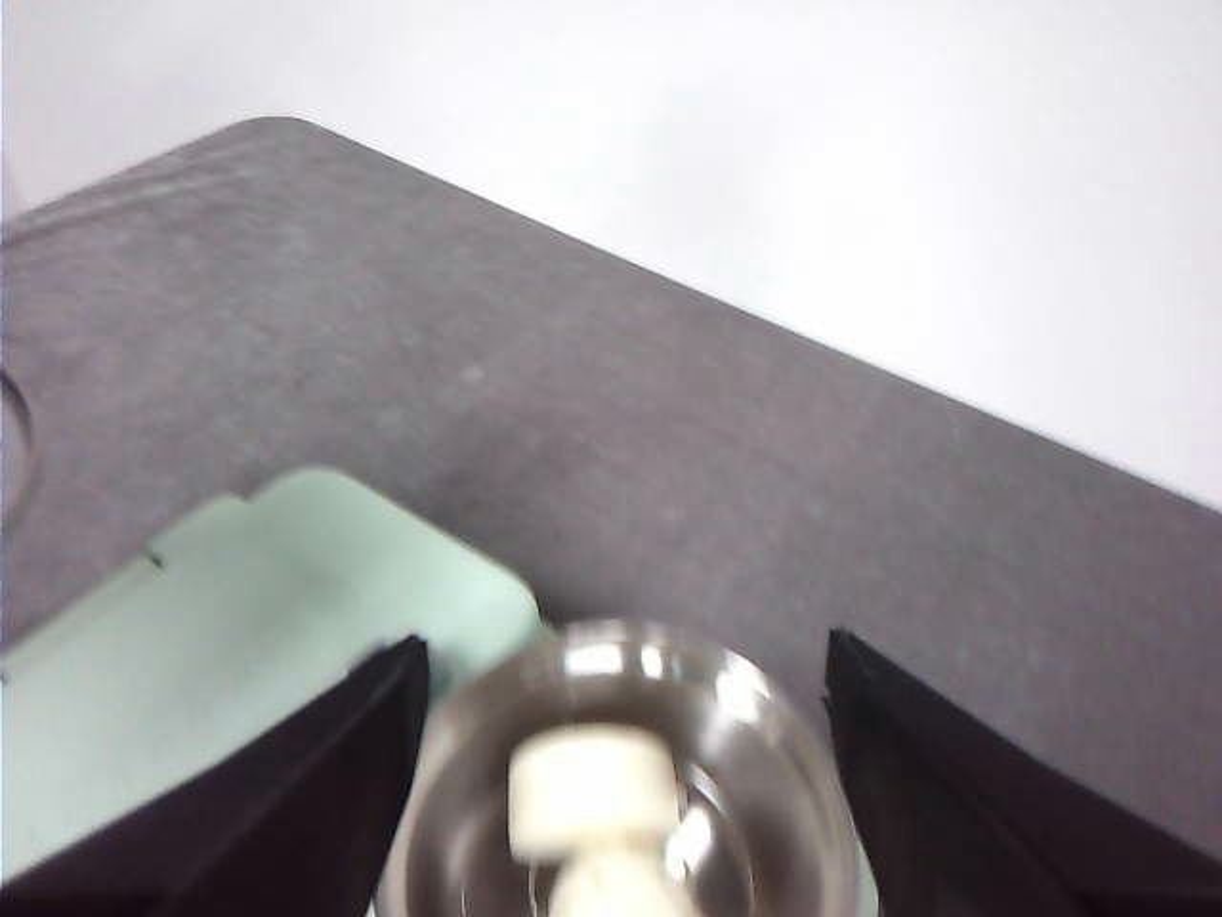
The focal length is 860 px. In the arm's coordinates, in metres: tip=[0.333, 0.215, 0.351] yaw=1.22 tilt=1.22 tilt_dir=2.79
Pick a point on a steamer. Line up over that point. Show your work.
Steamer: at (442, 795)
Where the gripper would land: below the image
Error right in the image ≈ -0.060 m
Error up in the image ≈ 0.074 m
Image right, in the arm's axes = (cos(yaw), sin(yaw)) = (cos(1.22), sin(1.22)) = (0.344, 0.939)
Image up, in the arm's axes = (-sin(yaw), cos(yaw)) = (-0.939, 0.344)
Move = error right * image right + error up * image up = -0.060 * (0.344, 0.939) + 0.074 * (-0.939, 0.344) = (-0.090, -0.031) m
New position = tip + move = (0.333, 0.215) + (-0.090, -0.031) = (0.243, 0.184) m
Length of the move = sqrt((-0.090)^2 + (-0.031)^2) = 0.095 m
Lined up before the move (within 0.02 m)? 0.095 >= 0.02, so no
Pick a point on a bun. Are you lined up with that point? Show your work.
Bun: at (590, 795)
Where the gripper would land: below the image
Error right in the image ≈ -0.009 m
Error up in the image ≈ 0.073 m
Image right, in the arm's axes = (cos(yaw), sin(yaw)) = (cos(1.22), sin(1.22)) = (0.344, 0.939)
Image up, in the arm's axes = (-sin(yaw), cos(yaw)) = (-0.939, 0.344)
Move = error right * image right + error up * image up = -0.009 * (0.344, 0.939) + 0.073 * (-0.939, 0.344) = (-0.072, 0.017) m
New position = tip + move = (0.333, 0.215) + (-0.072, 0.017) = (0.261, 0.232) m
Length of the move = sqrt((-0.072)^2 + 0.017^2) = 0.074 m
Lined up (within 0.02 m)? 0.074 >= 0.02, so no
